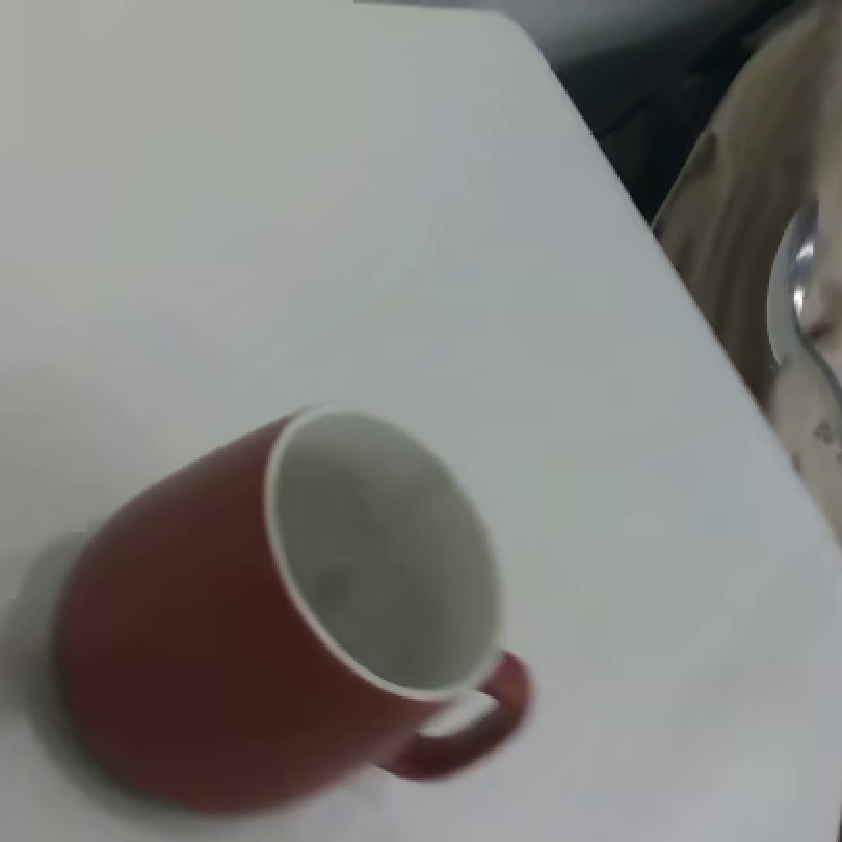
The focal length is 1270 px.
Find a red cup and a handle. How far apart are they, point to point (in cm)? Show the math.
Red cup: at (267, 624), depth ≈ 26.4 cm
Handle: at (429, 757), depth ≈ 35.8 cm
Offset across the image ≈ 5.4 cm
Depth offset = 35.8 - 26.4 = 9.4 cm
Total distance = sqrt(offset across the image^2 + depth offset^2) = sqrt(5.4^2 + 9.4^2) = 10.8 cm
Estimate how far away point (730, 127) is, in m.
0.943
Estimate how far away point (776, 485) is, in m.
0.704
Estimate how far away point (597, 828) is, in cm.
44.8
